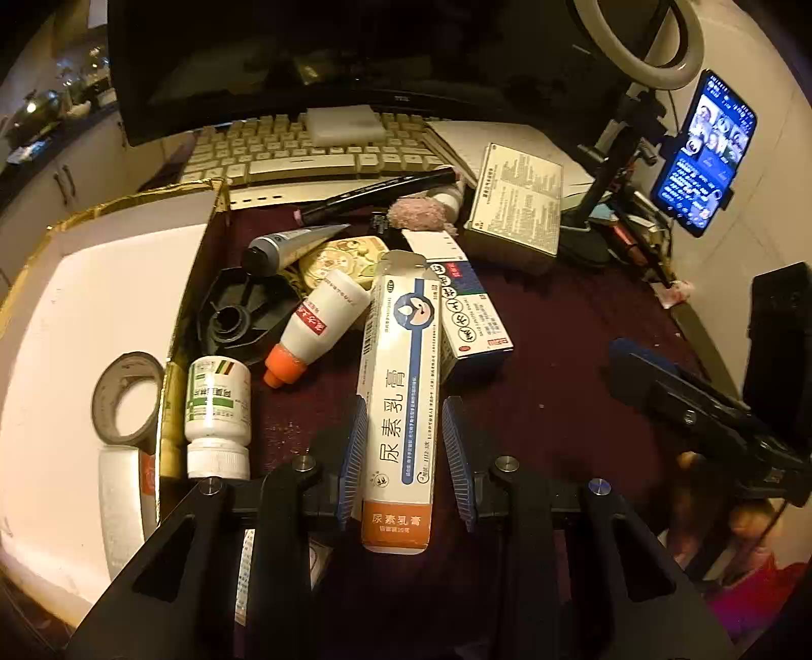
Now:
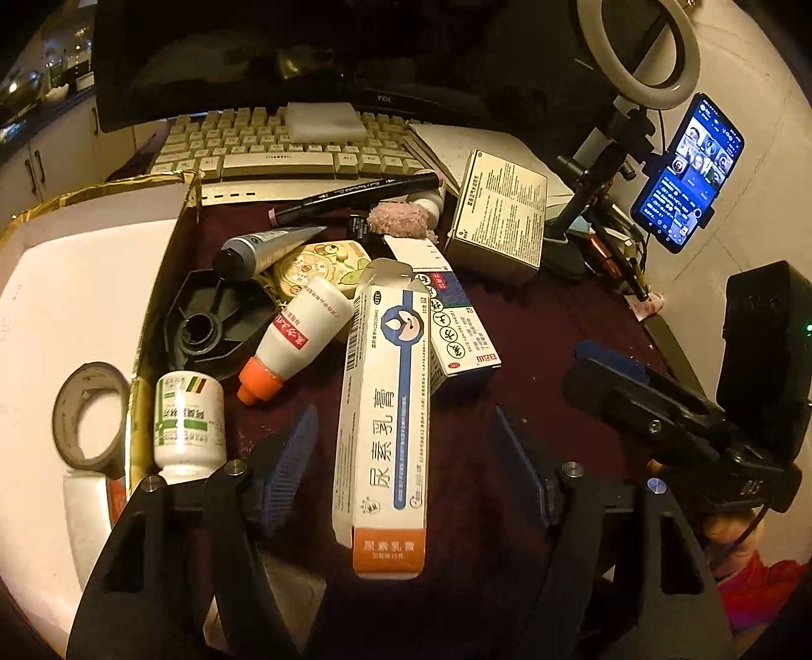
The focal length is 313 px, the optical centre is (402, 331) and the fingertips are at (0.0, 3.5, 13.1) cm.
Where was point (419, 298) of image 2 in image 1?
[430, 286]
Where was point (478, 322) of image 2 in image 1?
[491, 308]
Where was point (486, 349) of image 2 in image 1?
[498, 333]
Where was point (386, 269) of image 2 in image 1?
[400, 260]
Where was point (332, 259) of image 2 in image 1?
[353, 254]
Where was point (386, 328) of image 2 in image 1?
[398, 314]
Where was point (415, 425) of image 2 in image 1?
[425, 404]
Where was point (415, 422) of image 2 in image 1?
[424, 401]
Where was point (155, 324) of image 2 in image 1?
[189, 316]
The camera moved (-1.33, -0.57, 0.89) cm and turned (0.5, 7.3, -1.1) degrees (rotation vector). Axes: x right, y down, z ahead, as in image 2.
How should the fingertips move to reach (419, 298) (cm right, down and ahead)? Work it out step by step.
Same point in image 1: (430, 286)
Lens distortion: small
Corrected for the turn = (430, 286) rotated by (-0.5, -7.3, 1.1) degrees = (391, 289)
Shift in x = 391 − 419 = -28 px
Pixels from centre = 391 − 402 = -11 px
Depth = (focal length × move right − pixels from centre × move ahead) / shift = (313 × (-1.33) − (-11) × 0.89) / (-28) = (-416.29 − (-9.79)) / (-28) = -406.5 / (-28) = 14.5 cm
Right of the camera = (x − centre x) × depth / focal length = (419 − 402) × 14.5 / 313 = 0.8 cm
Down from the camera = (y − centre y) × depth / focal length = (298 − 331) × 14.5 / 313 = -1.5 cm
Offset = (right, down, depth) − fingertips = (0.8, -1.5, 14.5) − (0.0, 3.5, 13.1) = (0.8, -5.0, 1.4) cm
Between the fingers? no
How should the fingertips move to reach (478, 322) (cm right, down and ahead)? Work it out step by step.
Same point in image 1: (491, 308)
Lens distortion: small
Corrected for the turn = (491, 308) rotated by (-0.5, -7.3, 1.1) degrees = (450, 313)
Shift in x = 450 − 478 = -28 px
Pixels from centre = 450 − 402 = 48 px
Depth = (focal length × move right − pixels from centre × move ahead) / shift = (313 × (-1.33) − 48 × 0.89) / (-28) = (-416.29 − 42.72) / (-28) = -459.01 / (-28) = 16.4 cm
Right of the camera = (x − centre x) × depth / focal length = (478 − 402) × 16.4 / 313 = 4.0 cm
Down from the camera = (y − centre y) × depth / focal length = (322 − 331) × 16.4 / 313 = -0.5 cm
Offset = (right, down, depth) − fingertips = (4.0, -0.5, 16.4) − (0.0, 3.5, 13.1) = (4.0, -4.0, 3.3) cm
Between the fingers? no
